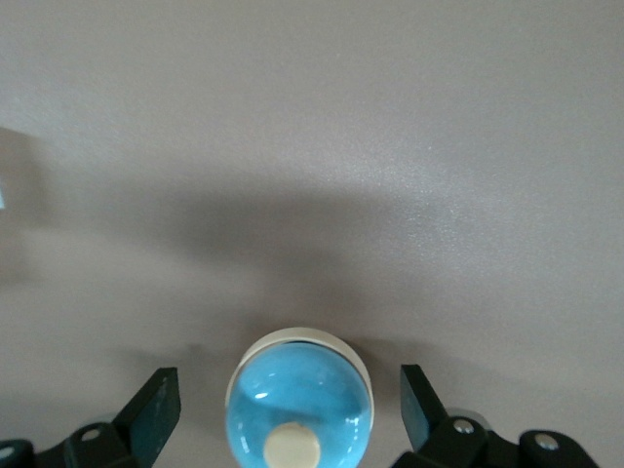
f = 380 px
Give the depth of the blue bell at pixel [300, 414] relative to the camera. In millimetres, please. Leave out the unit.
131
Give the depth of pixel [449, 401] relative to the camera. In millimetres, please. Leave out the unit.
165
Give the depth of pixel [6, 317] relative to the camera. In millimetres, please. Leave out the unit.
176
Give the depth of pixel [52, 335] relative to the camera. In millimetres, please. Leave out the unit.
175
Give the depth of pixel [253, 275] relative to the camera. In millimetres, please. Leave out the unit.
168
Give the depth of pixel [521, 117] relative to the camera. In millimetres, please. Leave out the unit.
157
